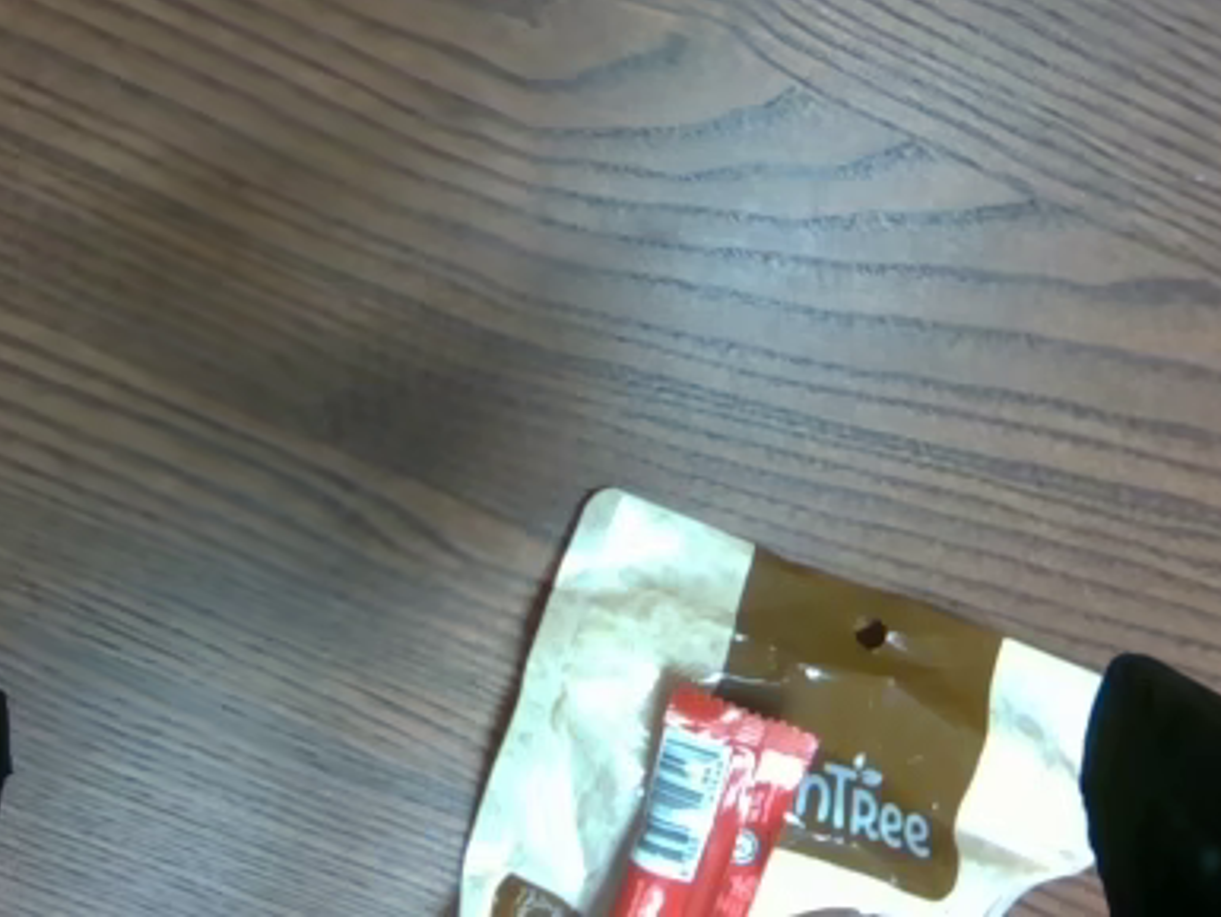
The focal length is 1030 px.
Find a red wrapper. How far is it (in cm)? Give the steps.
Position in the image: (734, 756)
Edge pixels: (647, 799), (770, 840)
Size in the image = √((770 − 647)² + (840 − 799)²) = 130 px
Physical size ≈ 2.9 cm
Depth = focal length × physical size / size in the image = 1030 × 2.9 / 130 = 23.0 cm
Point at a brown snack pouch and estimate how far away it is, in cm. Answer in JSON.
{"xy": [946, 712], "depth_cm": 25.6}
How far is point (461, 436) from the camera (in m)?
0.25
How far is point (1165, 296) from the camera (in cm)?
25.2
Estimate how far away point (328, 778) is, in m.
0.26
